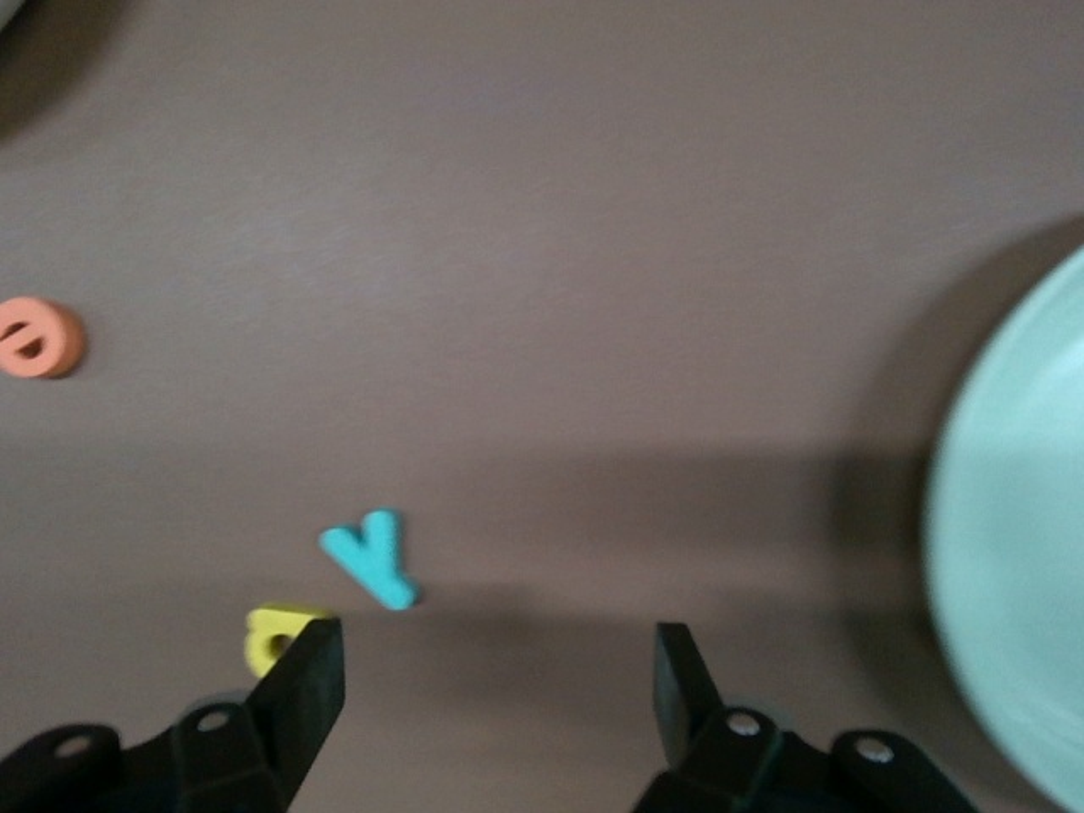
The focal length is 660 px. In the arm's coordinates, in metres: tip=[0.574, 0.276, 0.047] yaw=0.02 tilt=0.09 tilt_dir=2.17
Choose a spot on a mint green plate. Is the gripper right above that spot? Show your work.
Mint green plate: at (1006, 478)
Spot straight below the gripper: (520, 583)
Gap right in the image: about 0.149 m
Gap up in the image: about 0.036 m
Image right, in the arm's axes = (cos(yaw), sin(yaw)) = (cos(0.02), sin(0.02)) = (1.000, 0.020)
Image up, in the arm's axes = (-sin(yaw), cos(yaw)) = (-0.020, 1.000)
Move = gap right * image right + gap up * image up = 0.149 * (1.000, 0.020) + 0.036 * (-0.020, 1.000) = (0.148, 0.039) m
Goal = tip + move = (0.574, 0.276) + (0.148, 0.039) = (0.722, 0.315) m
Length of the move = sqrt(0.148^2 + 0.039^2) = 0.153 m
Lined up (within 0.02 m)? 0.153 >= 0.02, so no
